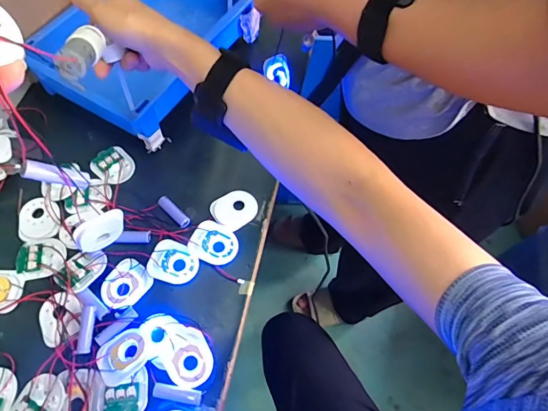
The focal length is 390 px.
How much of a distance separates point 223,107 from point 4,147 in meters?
0.35

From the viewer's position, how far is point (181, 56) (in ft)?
1.12

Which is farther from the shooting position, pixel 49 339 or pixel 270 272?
pixel 270 272

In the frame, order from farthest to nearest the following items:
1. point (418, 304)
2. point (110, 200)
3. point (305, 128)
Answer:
point (110, 200) > point (305, 128) > point (418, 304)

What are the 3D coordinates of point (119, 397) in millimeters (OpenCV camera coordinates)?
(-157, 195, 386)

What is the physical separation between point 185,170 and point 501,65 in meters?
0.40

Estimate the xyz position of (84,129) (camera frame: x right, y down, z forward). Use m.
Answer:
(-0.281, -0.112, 0.564)

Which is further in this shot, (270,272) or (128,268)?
(270,272)

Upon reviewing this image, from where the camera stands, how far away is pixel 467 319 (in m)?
0.23

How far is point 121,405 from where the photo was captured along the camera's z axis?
0.39 meters

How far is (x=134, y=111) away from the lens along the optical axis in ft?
1.55

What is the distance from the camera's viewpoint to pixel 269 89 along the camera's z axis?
32.2 cm

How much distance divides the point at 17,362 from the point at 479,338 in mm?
447

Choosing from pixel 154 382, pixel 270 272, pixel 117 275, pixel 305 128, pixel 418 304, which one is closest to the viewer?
pixel 418 304

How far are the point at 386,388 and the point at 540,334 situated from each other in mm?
1091

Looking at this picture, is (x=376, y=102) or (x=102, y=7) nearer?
(x=102, y=7)

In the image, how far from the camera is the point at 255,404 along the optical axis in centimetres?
111.5

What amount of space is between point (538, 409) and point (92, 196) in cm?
49.6

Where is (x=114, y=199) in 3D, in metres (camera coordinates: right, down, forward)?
(-0.211, -0.008, 0.503)

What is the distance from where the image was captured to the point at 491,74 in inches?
9.99

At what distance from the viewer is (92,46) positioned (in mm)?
318

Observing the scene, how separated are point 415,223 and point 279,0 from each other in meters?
0.23

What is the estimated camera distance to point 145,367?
0.41 metres
